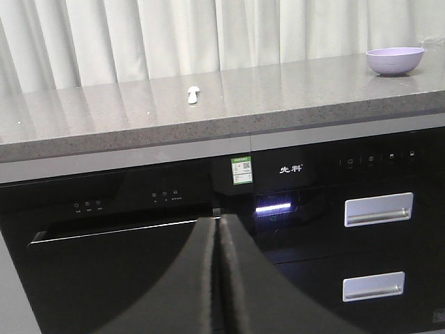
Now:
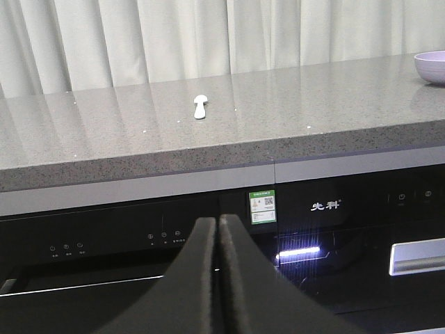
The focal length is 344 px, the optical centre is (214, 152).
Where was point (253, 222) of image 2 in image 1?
[234, 182]
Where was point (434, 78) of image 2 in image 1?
[379, 70]
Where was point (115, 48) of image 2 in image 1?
[119, 49]
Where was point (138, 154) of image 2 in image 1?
[144, 128]
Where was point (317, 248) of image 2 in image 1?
[288, 204]
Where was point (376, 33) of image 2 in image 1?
[345, 35]
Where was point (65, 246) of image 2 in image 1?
[86, 203]
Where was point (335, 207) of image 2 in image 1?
[298, 170]
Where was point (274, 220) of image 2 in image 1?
[251, 181]
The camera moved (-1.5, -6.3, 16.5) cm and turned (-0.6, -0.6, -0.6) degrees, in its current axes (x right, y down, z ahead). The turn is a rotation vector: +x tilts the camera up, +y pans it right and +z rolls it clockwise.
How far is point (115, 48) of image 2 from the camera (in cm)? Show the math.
Same point in image 1: (119, 49)
Lens distortion: small
With the camera's turn undone = (119, 49) rotated by (0.6, 0.6, 0.6) degrees = (124, 44)
Disparity in x = 124 - 115 = 9 px, too small to triangulate
Estimated depth ≈ 109.6 cm
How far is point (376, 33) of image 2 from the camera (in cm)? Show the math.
Same point in image 1: (345, 35)
Lens distortion: small
With the camera's turn undone = (345, 35) rotated by (0.6, 0.6, 0.6) degrees = (351, 32)
Disparity in x = 351 - 376 = -25 px
Pixels from centre = 351 - 214 = 137 px
Depth = (focal length * move right - pixels from centre * move ahead) / disparity = (344 * (-1.5) - 137 * 16.5) / (-25) = (-516 - 2260.5) / (-25) = -2776.5 / (-25) = 111.1 cm
